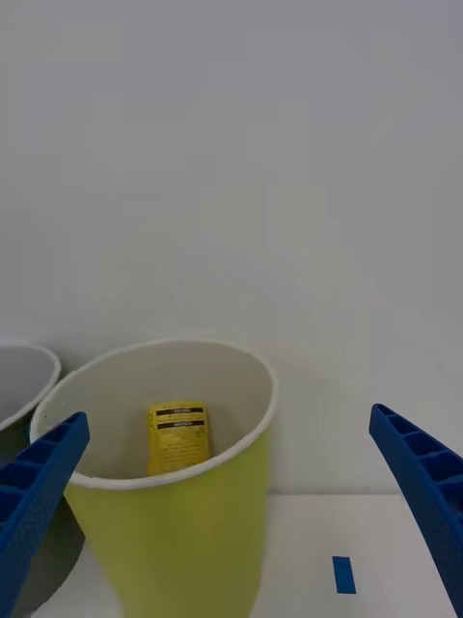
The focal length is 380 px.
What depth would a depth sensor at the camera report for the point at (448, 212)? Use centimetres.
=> 36.0
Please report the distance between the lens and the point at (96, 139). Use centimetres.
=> 36.9
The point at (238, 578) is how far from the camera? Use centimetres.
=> 34.2
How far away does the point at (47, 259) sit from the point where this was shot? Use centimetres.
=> 41.0
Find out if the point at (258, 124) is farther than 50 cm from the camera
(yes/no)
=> no
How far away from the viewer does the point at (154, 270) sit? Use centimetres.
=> 40.4
